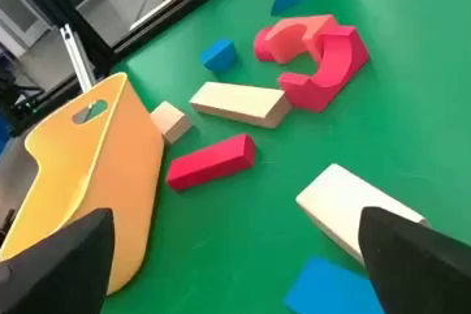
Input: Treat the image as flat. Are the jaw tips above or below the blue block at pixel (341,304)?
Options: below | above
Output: above
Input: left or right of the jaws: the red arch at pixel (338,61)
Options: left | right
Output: right
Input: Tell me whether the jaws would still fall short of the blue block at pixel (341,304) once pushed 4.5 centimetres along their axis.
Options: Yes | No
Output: Yes
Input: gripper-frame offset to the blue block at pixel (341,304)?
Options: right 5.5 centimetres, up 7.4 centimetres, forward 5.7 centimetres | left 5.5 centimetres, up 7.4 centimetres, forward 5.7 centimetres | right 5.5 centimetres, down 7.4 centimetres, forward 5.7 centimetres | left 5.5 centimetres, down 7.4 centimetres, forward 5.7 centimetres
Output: right 5.5 centimetres, down 7.4 centimetres, forward 5.7 centimetres
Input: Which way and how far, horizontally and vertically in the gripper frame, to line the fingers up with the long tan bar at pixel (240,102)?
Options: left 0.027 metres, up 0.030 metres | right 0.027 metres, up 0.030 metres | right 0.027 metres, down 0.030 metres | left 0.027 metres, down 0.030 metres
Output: right 0.027 metres, down 0.030 metres
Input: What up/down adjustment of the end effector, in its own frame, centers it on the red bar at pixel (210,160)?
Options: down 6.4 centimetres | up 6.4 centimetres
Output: down 6.4 centimetres
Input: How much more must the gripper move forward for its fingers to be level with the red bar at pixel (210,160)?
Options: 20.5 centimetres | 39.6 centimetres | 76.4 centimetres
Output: 20.5 centimetres
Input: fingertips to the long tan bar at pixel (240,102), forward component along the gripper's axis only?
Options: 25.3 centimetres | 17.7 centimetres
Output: 25.3 centimetres
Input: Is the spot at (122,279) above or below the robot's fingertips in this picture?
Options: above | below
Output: below
